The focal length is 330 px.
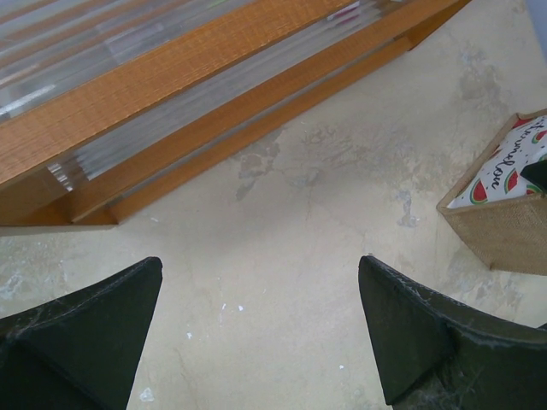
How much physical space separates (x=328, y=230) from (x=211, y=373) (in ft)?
0.79

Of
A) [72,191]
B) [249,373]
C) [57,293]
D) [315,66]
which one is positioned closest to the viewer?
[72,191]

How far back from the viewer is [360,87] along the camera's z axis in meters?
0.48

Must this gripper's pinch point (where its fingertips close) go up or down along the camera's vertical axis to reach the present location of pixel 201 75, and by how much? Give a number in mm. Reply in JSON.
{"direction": "up", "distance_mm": 81}

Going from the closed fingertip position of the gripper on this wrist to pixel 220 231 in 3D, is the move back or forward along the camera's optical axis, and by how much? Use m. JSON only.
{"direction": "forward", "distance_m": 0.282}

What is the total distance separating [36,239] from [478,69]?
2.216 ft

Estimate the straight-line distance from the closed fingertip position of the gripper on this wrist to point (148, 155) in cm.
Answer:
16.2

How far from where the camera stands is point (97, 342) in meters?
0.10

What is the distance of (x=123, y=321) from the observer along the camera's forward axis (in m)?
0.11

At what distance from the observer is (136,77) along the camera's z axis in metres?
0.13

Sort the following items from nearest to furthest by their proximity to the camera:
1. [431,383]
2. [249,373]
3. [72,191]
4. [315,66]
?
1. [431,383]
2. [72,191]
3. [315,66]
4. [249,373]

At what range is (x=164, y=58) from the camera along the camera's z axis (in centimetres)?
13.6

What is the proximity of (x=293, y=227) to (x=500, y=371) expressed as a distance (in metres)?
0.40

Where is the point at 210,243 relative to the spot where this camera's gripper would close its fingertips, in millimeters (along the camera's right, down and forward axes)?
(-78, 20, 278)

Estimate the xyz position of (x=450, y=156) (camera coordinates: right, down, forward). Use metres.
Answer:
(0.268, -0.079, 0.511)

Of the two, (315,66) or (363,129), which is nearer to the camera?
(315,66)

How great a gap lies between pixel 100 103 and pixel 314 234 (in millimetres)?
357

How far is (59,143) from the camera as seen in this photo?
127 mm

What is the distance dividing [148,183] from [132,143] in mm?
51

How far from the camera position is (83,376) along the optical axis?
0.09 meters

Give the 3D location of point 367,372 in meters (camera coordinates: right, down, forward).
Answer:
(0.127, 0.233, 0.465)

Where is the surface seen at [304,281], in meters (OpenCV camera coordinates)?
(0.036, 0.100, 0.451)

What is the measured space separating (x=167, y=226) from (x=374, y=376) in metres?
0.35

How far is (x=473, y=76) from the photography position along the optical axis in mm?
527

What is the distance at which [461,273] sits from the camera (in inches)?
19.90

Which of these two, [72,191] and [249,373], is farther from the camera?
[249,373]

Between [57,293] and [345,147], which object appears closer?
[57,293]
